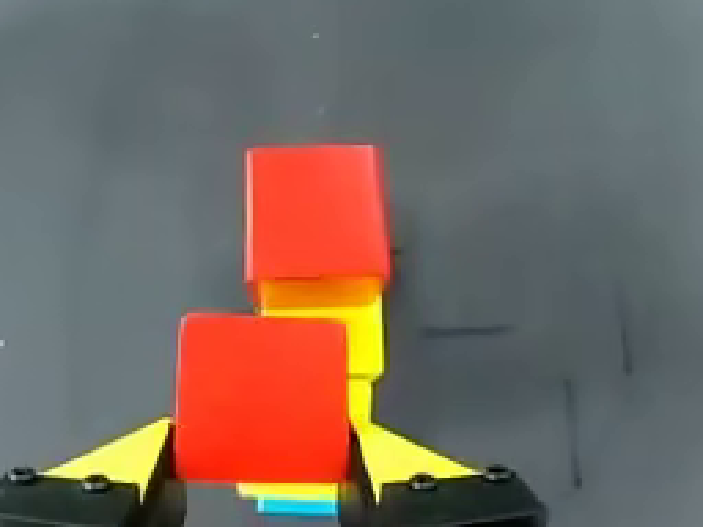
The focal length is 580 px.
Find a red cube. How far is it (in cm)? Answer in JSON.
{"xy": [262, 396], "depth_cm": 9.5}
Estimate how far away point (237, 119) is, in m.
0.268
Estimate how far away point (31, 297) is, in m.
0.237
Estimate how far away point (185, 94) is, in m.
0.274
